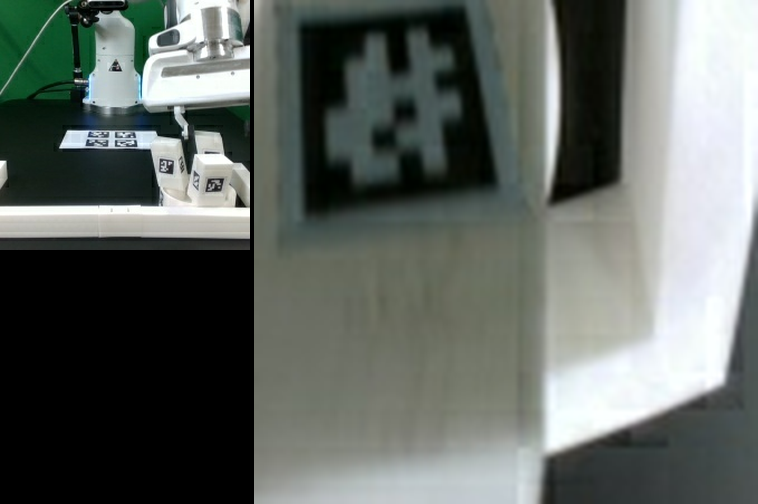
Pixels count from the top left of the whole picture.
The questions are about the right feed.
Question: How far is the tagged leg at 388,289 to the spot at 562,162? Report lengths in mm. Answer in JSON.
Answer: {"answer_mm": 126}

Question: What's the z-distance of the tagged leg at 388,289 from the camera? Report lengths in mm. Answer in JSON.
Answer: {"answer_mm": 70}

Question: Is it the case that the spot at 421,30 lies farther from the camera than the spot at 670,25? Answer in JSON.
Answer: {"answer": false}

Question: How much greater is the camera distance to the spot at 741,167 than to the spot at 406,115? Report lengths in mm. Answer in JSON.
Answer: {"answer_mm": 76}

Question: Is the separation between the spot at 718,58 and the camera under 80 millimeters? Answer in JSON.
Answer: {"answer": false}

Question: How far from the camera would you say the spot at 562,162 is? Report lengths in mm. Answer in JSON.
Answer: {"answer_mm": 193}

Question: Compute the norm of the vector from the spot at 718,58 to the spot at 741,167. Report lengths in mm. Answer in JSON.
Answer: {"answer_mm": 20}

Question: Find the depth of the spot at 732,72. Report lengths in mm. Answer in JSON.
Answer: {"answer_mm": 147}

